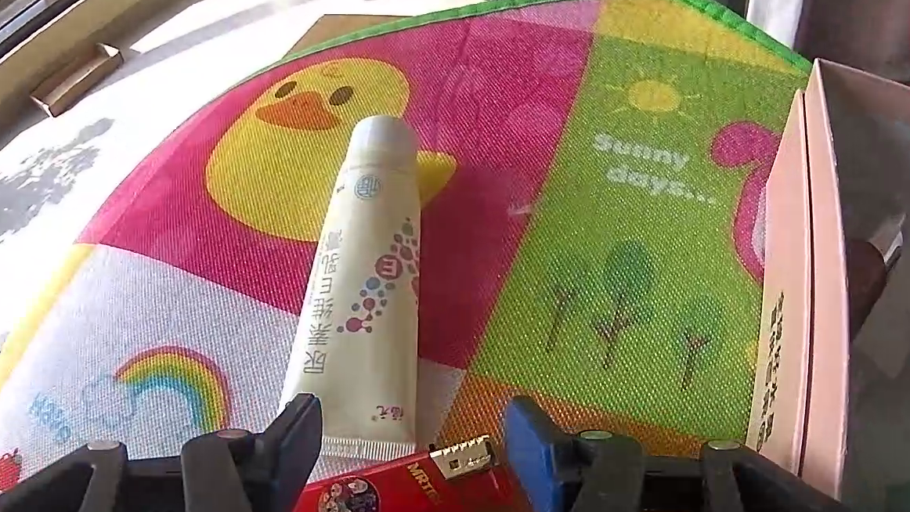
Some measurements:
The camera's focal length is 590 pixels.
Trimming the image upward from its lower edge, which of the cream tube or the red lighter is the last to be trimmed off?
the cream tube
Suppose the image is mirrored top-to-bottom; is the cream tube then positioned lower in it than the red lighter?
yes
